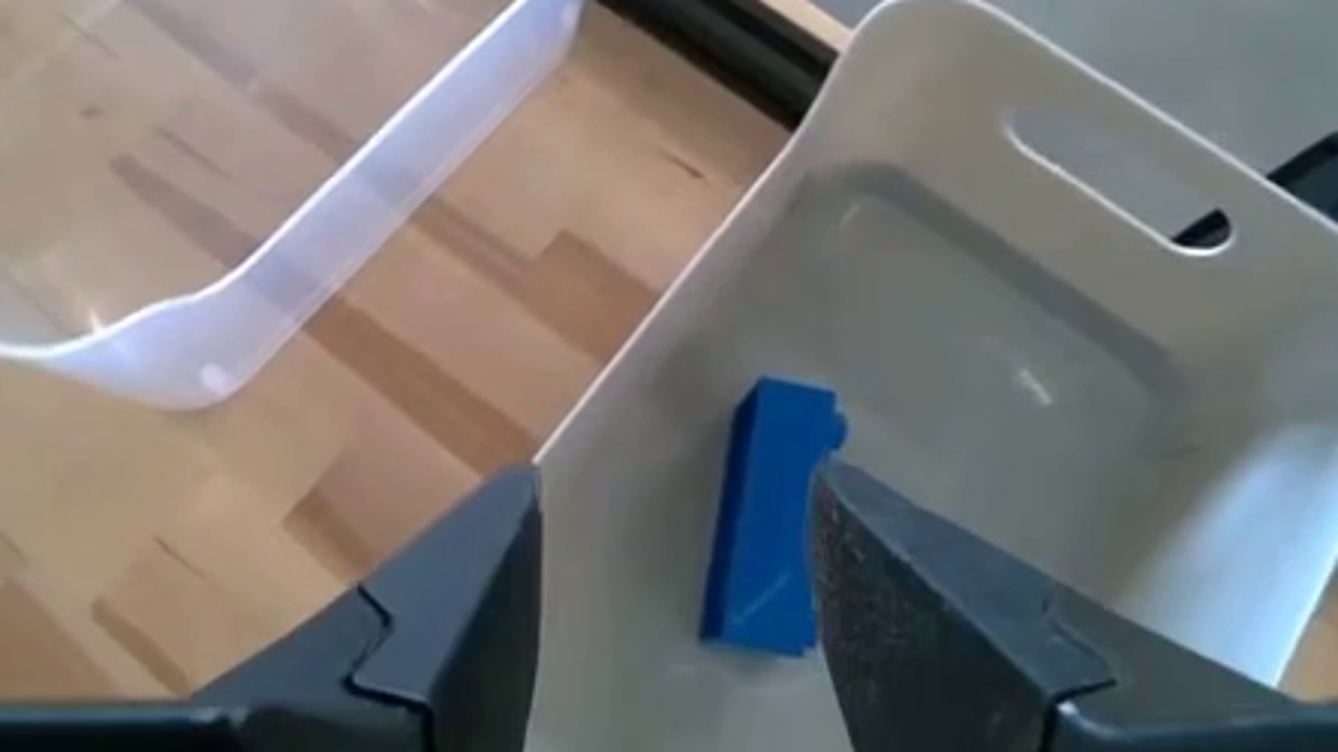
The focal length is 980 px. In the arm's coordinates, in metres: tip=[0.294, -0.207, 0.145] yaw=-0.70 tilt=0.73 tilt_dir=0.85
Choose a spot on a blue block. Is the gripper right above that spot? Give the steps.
Blue block: at (792, 428)
Going straight down, the gripper lands at: (619, 623)
Gap right in the image ≈ 0.040 m
Gap up in the image ≈ 0.043 m
Image right, in the arm's axes = (cos(yaw), sin(yaw)) = (cos(-0.70), sin(-0.70)) = (0.765, -0.644)
Image up, in the arm's axes = (-sin(yaw), cos(yaw)) = (0.644, 0.765)
Move = gap right × image right + gap up × image up = 0.040 × (0.765, -0.644) + 0.043 × (0.644, 0.765) = (0.058, 0.007) m
Target = tip + move = (0.294, -0.207) + (0.058, 0.007) = (0.352, -0.200) m
Length of the move = √(0.058² + 0.007²) = 0.058 m
Lined up (within 0.02 m)? 0.058 ≥ 0.02, so no
